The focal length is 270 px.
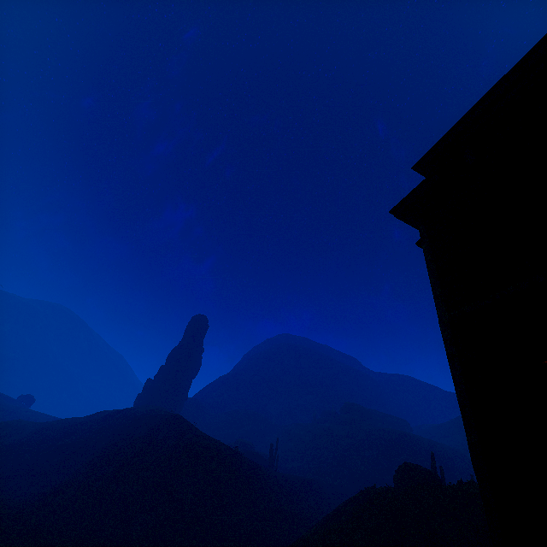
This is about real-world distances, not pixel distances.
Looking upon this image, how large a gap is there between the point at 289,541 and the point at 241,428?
45.1 m

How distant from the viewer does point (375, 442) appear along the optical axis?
5284 cm

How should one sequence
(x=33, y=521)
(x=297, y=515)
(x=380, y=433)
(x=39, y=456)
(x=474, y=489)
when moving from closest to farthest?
1. (x=474, y=489)
2. (x=33, y=521)
3. (x=297, y=515)
4. (x=39, y=456)
5. (x=380, y=433)

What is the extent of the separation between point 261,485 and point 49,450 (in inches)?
1289

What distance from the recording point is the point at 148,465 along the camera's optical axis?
3183cm

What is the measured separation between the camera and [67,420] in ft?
171

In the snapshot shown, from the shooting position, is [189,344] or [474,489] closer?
[474,489]

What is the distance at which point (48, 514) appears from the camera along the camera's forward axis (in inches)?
1045

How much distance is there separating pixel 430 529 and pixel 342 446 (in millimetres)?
43738

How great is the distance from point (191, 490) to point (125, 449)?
12.3 metres

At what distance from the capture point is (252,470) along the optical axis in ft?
119

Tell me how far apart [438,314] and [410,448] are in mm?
59802

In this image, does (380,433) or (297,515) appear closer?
(297,515)

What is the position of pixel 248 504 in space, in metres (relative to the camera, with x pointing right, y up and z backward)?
(-2.78, -25.53, -30.20)

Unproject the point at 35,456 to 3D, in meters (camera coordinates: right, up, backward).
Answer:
(-34.65, -26.69, -39.81)

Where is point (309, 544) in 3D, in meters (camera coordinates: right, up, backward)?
(2.54, -18.99, -19.14)

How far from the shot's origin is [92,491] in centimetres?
2894

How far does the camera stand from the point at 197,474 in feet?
100

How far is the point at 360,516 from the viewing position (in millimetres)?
18984

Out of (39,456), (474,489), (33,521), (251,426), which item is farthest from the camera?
(251,426)

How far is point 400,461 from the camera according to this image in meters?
48.3

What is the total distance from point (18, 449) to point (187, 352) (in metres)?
35.6

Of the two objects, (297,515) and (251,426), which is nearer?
(297,515)
